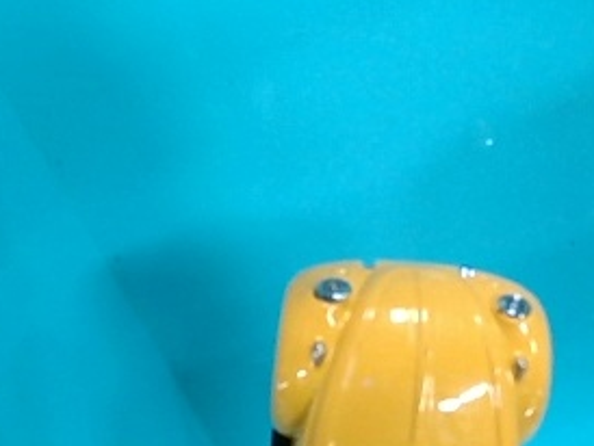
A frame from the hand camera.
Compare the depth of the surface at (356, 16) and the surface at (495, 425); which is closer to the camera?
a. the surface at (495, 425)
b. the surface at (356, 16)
a. the surface at (495, 425)
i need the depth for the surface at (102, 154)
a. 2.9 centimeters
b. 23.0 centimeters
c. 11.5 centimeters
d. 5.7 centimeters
b. 23.0 centimeters
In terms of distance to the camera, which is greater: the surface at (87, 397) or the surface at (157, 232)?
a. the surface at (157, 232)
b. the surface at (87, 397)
a. the surface at (157, 232)
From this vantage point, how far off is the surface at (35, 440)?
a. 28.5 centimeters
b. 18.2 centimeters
b. 18.2 centimeters
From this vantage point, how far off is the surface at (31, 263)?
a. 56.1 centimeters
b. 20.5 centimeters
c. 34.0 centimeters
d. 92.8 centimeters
b. 20.5 centimeters
